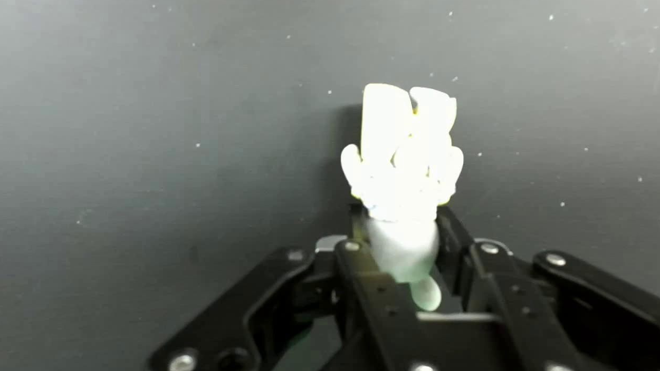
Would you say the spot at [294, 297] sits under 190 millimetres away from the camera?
Yes
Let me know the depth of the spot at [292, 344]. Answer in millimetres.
117 millimetres
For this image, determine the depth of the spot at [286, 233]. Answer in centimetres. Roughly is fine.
19 centimetres
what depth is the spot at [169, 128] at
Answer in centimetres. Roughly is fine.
18 centimetres
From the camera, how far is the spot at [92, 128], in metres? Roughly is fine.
0.17 metres
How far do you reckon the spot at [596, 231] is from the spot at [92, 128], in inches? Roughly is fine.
10 inches
